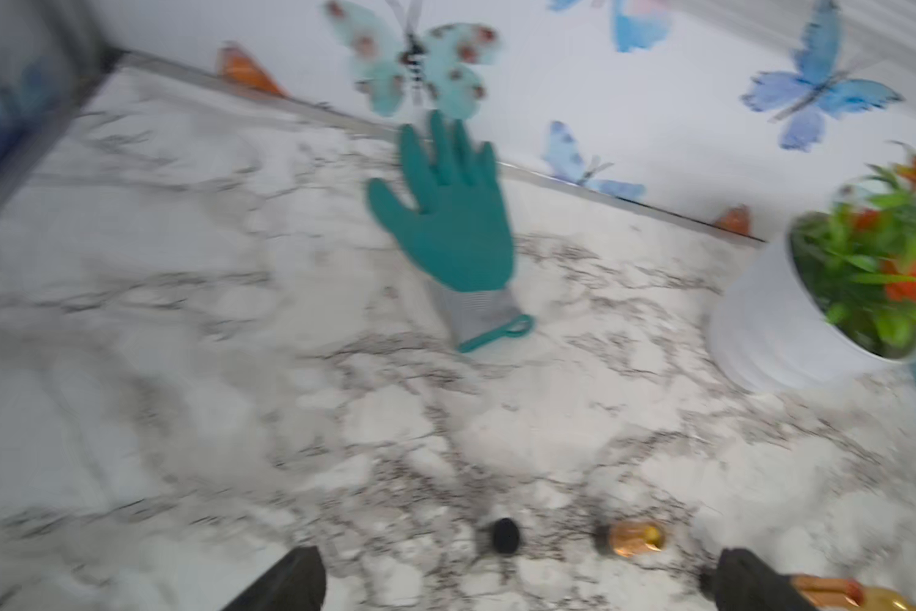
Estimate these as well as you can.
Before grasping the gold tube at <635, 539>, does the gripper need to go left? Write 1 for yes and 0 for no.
0
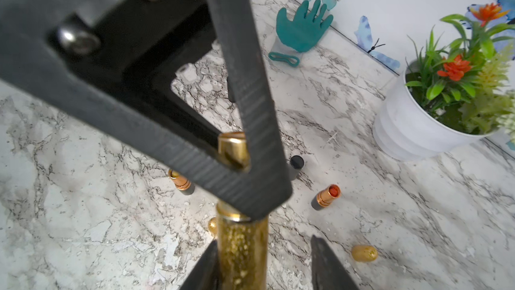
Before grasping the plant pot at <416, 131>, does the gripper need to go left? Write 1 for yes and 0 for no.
0
